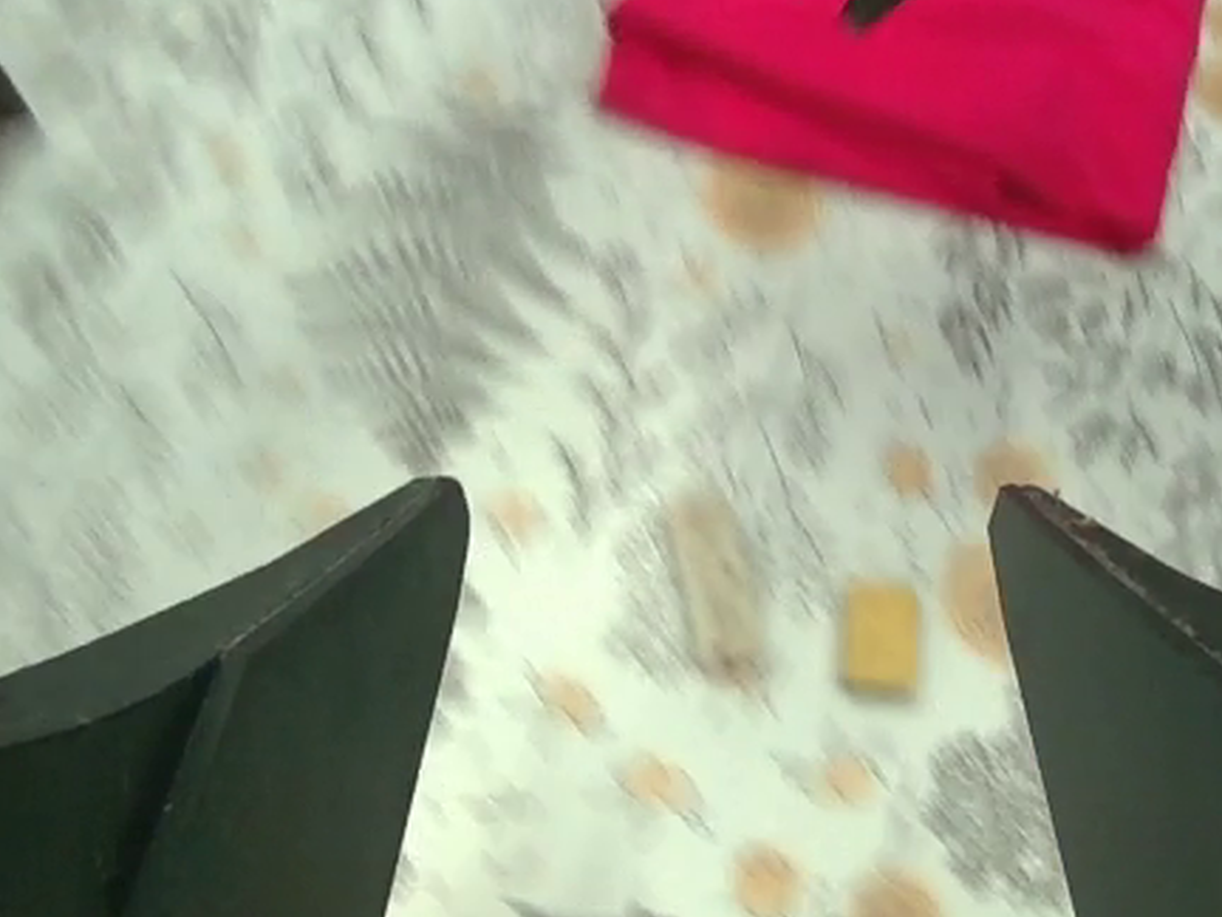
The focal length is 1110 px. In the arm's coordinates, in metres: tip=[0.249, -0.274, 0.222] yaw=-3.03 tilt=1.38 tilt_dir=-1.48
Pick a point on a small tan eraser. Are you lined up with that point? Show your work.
Small tan eraser: pixel (881, 643)
Where the gripper would land if lowered straight down: (651, 761)
Offset right in the picture ≈ 0.068 m
Offset up in the picture ≈ 0.035 m
Picture right, in the arm's axes = (cos(yaw), sin(yaw)) = (cos(-3.03), sin(-3.03)) = (-0.994, -0.111)
Picture up, in the arm's axes = (-sin(yaw), cos(yaw)) = (0.111, -0.994)
Move = offset right * picture right + offset up * picture up = 0.068 * (-0.994, -0.111) + 0.035 * (0.111, -0.994) = (-0.064, -0.042) m
New position = tip + move = (0.249, -0.274) + (-0.064, -0.042) = (0.185, -0.316) m
Length of the move = sqrt((-0.064)^2 + (-0.042)^2) = 0.077 m
Lined up (within 0.02 m)? 0.077 >= 0.02, so no
